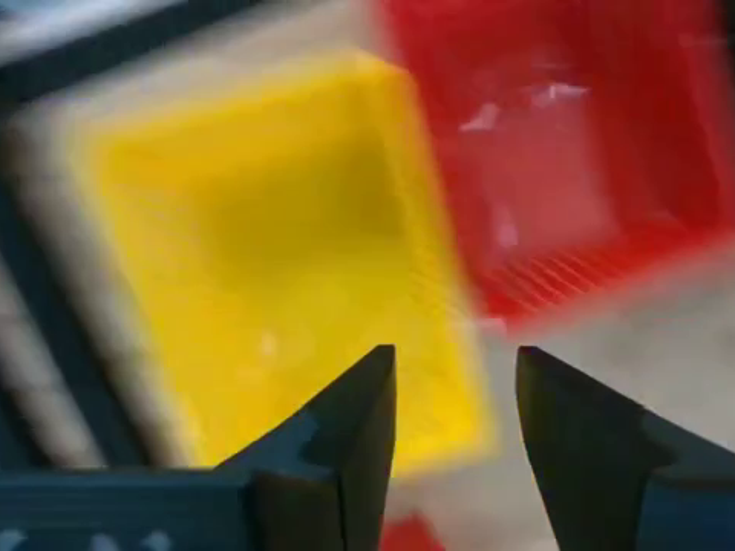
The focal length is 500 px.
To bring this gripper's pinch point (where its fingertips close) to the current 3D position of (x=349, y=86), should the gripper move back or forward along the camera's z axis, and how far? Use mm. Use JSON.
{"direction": "forward", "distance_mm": 152}

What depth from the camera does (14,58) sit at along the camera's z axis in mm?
312

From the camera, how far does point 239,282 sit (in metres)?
0.312

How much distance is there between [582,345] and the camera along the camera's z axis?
35.1 cm

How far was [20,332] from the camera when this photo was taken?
13.26 inches

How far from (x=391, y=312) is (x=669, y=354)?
0.701 feet

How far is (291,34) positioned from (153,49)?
0.083 metres

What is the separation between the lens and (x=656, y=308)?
1.128 feet

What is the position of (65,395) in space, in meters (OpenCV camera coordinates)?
(-0.196, 0.078, 0.339)

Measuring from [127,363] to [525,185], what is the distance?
285mm

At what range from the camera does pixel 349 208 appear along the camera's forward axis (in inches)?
12.06

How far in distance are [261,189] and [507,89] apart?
16.2 centimetres

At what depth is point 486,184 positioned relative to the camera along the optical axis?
30.6 cm

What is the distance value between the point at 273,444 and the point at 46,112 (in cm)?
33.6

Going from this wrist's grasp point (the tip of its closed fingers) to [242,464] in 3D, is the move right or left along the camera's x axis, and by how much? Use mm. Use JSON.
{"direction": "left", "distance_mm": 35}

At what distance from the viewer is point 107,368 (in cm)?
34.1

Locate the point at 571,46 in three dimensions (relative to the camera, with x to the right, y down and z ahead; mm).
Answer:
(124, -139, 291)

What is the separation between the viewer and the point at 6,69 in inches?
12.29

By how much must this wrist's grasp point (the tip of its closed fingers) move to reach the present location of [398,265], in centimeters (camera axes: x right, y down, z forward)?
(0.0, -2.7, 20.3)

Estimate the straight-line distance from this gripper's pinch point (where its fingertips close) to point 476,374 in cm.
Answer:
26.6

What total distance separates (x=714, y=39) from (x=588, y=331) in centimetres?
20.1

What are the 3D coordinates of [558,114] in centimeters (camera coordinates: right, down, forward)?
(11.8, -10.0, 29.8)
